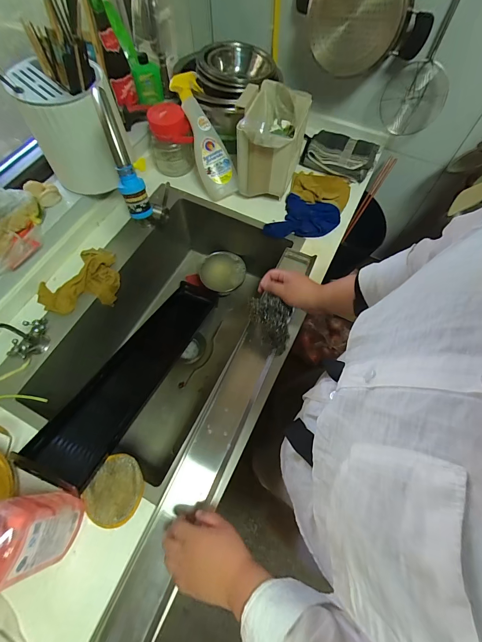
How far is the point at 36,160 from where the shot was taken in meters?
0.687

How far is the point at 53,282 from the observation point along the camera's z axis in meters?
0.722

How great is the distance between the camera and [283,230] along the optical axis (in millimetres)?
813

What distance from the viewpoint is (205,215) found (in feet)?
3.024

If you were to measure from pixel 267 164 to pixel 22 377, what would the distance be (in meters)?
0.715

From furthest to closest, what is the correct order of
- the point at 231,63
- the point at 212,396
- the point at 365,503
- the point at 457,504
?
the point at 231,63 → the point at 212,396 → the point at 365,503 → the point at 457,504

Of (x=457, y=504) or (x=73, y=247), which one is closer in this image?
(x=457, y=504)

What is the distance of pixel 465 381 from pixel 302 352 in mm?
1286

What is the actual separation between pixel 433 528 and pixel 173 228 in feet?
3.001

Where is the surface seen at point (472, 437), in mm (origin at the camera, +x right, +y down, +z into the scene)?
(122, 62, 161)

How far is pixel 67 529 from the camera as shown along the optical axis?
1.564 feet

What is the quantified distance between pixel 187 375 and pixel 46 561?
18.76 inches

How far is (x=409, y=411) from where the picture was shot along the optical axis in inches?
7.67

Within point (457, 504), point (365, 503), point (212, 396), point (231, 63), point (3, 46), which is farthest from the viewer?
point (3, 46)

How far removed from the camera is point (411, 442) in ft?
0.597

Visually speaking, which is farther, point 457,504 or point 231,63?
point 231,63

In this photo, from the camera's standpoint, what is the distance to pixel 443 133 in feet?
3.125

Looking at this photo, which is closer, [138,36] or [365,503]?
[365,503]

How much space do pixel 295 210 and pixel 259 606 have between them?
0.800m

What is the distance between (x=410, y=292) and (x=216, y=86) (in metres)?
0.773

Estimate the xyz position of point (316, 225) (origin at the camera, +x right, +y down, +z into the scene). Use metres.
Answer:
(0.199, -0.251, 0.807)

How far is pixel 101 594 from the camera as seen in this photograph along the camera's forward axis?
48.8 centimetres

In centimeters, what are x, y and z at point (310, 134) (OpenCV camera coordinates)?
(23.4, -62.3, 102.6)
